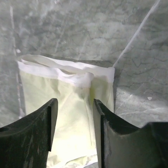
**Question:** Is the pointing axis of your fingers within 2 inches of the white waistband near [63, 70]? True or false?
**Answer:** true

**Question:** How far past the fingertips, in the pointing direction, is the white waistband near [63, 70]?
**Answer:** 2.4 inches

